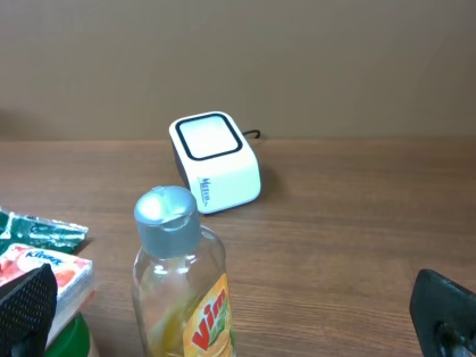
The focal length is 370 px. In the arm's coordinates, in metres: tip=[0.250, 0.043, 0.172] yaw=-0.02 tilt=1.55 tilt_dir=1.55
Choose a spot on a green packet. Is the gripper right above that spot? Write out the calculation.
Green packet: at (8, 227)
Where the gripper would land: below the picture
Offset right in the picture ≈ -0.291 m
Offset up in the picture ≈ 0.288 m
Picture right, in the arm's axes = (cos(yaw), sin(yaw)) = (cos(-0.02), sin(-0.02)) = (1.000, -0.020)
Picture up, in the arm's axes = (-sin(yaw), cos(yaw)) = (0.020, 1.000)
Move = offset right × picture right + offset up × picture up = -0.291 × (1.000, -0.020) + 0.288 × (0.020, 1.000) = (-0.285, 0.294) m
New position = tip + move = (0.250, 0.043) + (-0.285, 0.294) = (-0.035, 0.337) m
Length of the move = √((-0.285)² + 0.294²) = 0.409 m
Lined up (within 0.02 m)? 0.409 ≥ 0.02, so no
